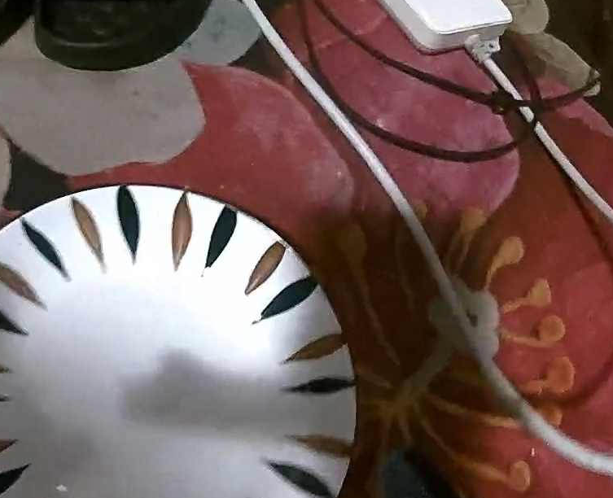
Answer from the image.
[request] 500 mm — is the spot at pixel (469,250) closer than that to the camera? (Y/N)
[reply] Y
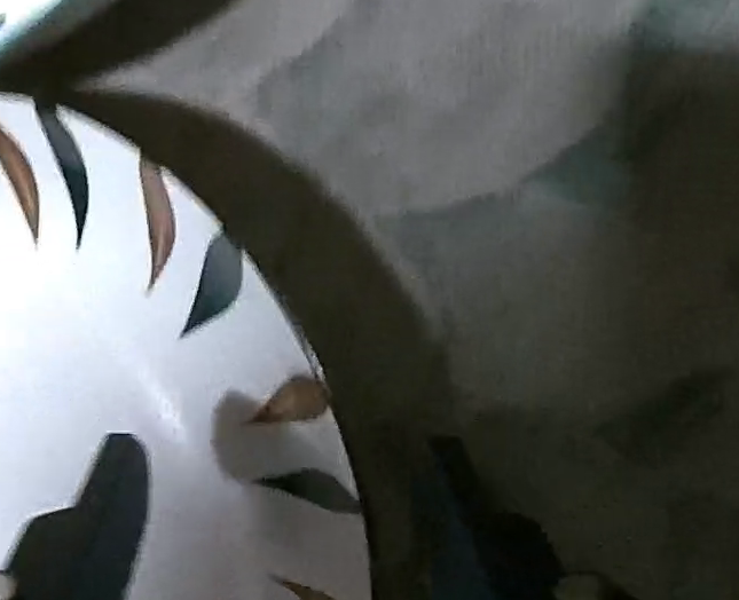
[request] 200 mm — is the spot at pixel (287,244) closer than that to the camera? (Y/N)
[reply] Y
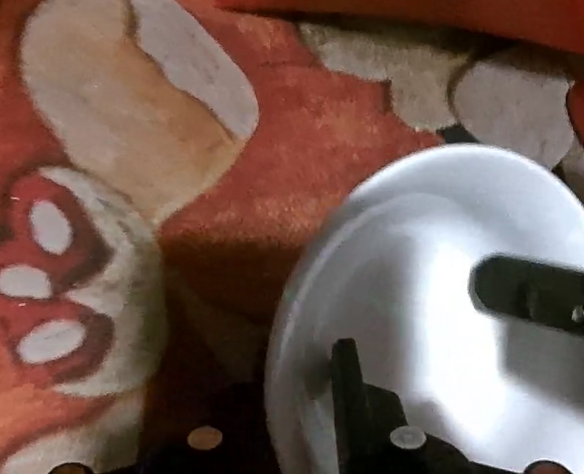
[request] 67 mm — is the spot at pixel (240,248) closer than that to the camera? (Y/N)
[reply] N
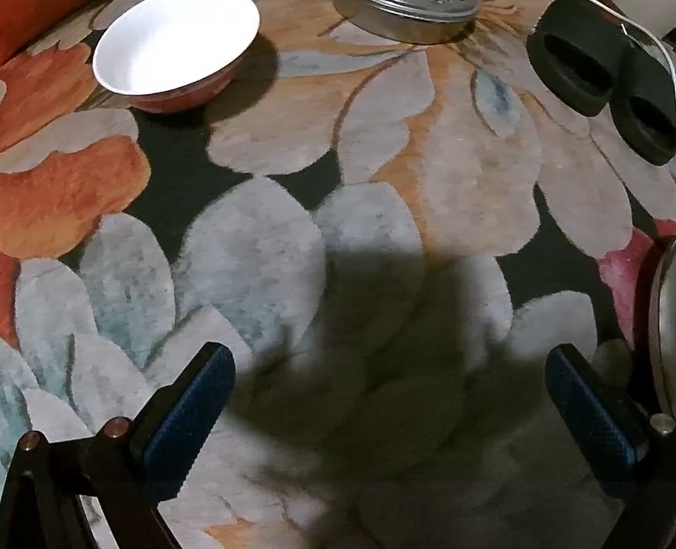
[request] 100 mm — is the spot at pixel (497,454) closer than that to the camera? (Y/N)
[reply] N
